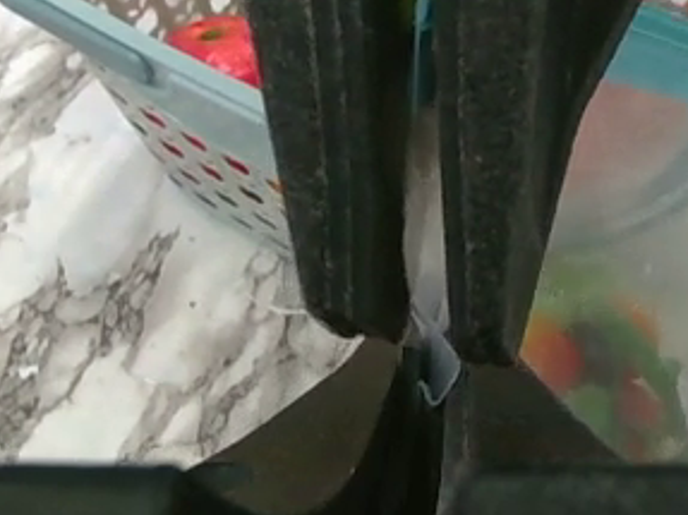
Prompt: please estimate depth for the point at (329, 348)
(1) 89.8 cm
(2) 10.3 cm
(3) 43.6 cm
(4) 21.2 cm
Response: (3)

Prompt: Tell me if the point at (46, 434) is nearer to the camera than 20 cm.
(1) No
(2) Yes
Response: (1)

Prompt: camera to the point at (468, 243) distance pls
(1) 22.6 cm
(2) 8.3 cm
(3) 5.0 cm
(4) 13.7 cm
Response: (2)

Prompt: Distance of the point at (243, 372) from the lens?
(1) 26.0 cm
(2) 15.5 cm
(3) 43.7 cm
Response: (3)

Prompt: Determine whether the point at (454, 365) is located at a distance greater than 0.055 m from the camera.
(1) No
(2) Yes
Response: (2)

